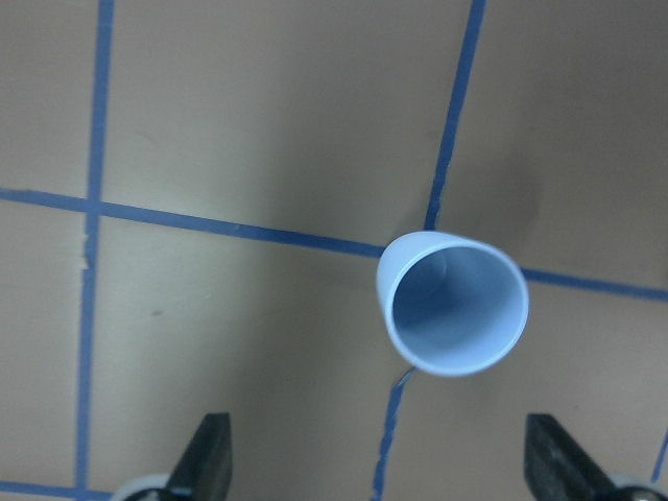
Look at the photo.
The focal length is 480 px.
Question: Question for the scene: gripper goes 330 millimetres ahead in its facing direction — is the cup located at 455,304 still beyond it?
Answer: no

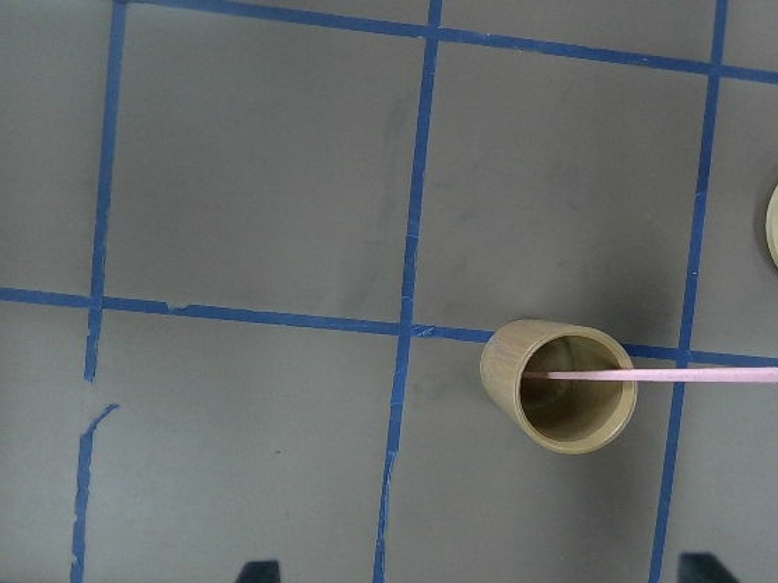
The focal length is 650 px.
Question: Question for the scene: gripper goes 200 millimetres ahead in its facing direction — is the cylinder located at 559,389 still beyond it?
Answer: yes

